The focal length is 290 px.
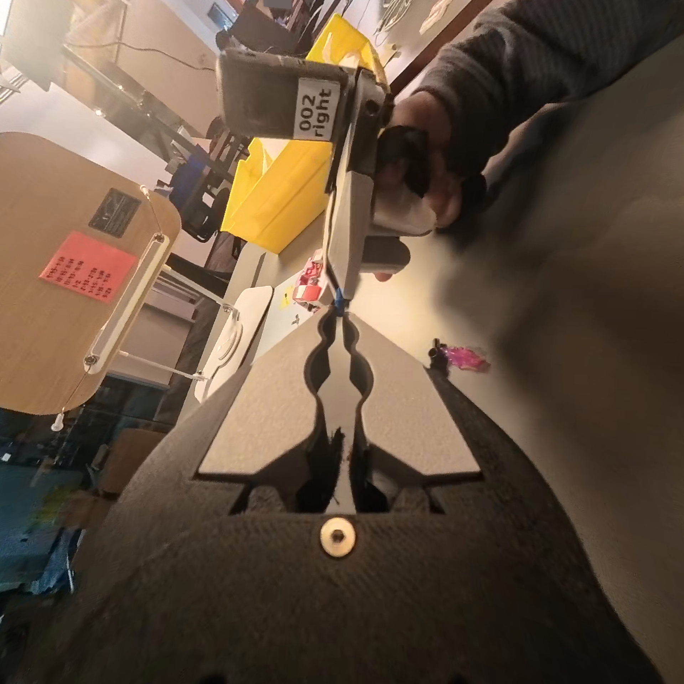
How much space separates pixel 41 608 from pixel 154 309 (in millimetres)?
3565

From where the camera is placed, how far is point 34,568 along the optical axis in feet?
14.23

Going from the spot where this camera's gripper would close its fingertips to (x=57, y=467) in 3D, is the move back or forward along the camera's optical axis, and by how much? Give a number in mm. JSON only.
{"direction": "forward", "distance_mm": 3677}

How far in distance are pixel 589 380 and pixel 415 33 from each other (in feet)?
1.91

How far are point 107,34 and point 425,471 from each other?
777.5 centimetres

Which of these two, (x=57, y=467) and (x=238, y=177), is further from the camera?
(x=57, y=467)

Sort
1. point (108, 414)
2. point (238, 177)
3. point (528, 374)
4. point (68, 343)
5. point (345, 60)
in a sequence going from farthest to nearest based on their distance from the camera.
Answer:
point (108, 414) → point (238, 177) → point (345, 60) → point (68, 343) → point (528, 374)

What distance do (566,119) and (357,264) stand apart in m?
0.20

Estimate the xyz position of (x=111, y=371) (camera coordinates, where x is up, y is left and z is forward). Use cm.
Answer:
(-33.9, 266.0, 331.0)

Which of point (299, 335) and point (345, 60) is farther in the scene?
point (345, 60)

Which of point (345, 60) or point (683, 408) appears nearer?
point (683, 408)

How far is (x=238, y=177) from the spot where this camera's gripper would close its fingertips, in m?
0.53

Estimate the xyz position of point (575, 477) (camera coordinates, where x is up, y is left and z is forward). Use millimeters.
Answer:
(-59, -101, 125)

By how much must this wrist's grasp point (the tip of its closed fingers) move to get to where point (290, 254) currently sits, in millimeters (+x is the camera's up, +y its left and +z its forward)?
(132, 87, 333)

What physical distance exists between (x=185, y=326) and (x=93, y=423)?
5.423 ft

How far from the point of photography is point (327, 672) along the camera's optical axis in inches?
1.46

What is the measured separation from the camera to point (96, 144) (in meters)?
4.16

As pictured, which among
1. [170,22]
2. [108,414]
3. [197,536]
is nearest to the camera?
[197,536]

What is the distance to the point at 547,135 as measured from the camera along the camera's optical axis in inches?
8.16

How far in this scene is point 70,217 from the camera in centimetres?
39.1

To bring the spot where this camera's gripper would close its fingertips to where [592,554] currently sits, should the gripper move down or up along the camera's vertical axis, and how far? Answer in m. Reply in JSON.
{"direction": "down", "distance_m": 0.099}

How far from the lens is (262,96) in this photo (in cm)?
19.2

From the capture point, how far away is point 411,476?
65 millimetres

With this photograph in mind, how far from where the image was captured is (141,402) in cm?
373.3

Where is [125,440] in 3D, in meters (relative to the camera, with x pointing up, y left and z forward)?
(-0.803, 1.770, 2.347)

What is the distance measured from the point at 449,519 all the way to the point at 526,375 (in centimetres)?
13.0

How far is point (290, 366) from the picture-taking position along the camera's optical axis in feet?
0.32
